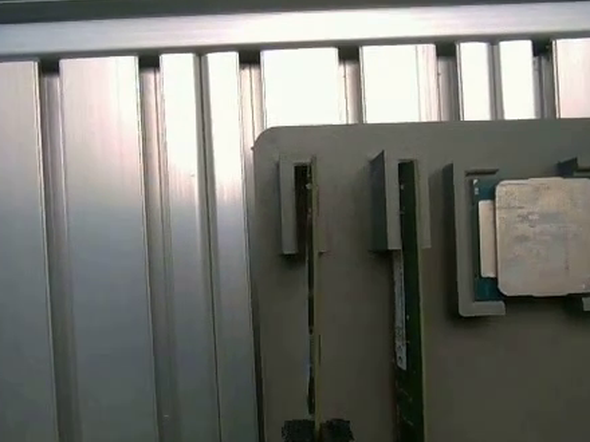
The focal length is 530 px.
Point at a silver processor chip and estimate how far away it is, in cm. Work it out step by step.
Pixel: (546, 236)
Edges: (542, 177), (545, 296)
Size in the image = sqrt((545 - 542)^2 + (296 - 177)^2) = 119 px
Real size ≈ 4.4 cm
Distance from the camera = focal length * real size / size in the image = 530 * 4.4 / 119 = 19.6 cm
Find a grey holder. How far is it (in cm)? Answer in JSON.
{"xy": [496, 385], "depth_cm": 20.6}
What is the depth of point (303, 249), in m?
0.20
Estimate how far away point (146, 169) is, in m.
0.21
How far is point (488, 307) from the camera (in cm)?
19.4
